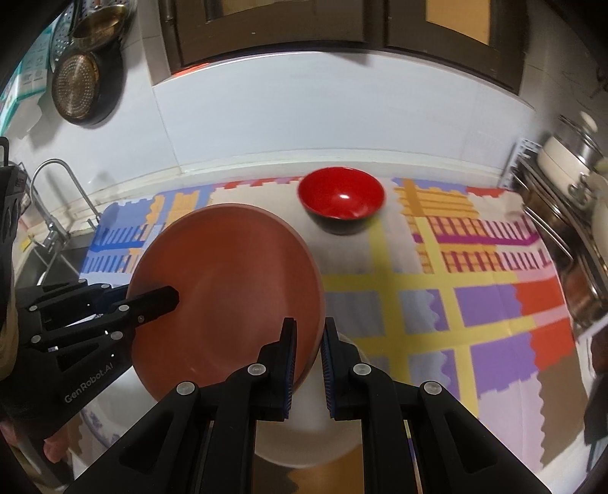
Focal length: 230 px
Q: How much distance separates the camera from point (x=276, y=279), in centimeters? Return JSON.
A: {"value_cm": 15.3}
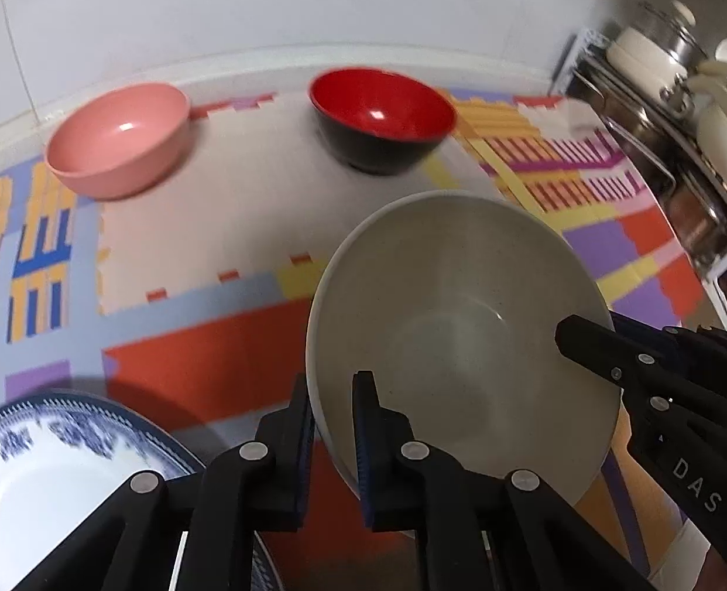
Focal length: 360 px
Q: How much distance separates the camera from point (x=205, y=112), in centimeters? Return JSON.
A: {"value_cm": 28.9}
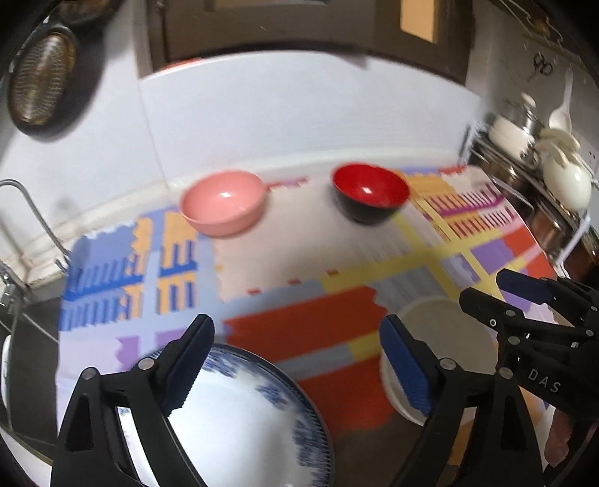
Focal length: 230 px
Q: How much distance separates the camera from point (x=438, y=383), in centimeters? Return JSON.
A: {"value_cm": 5.8}
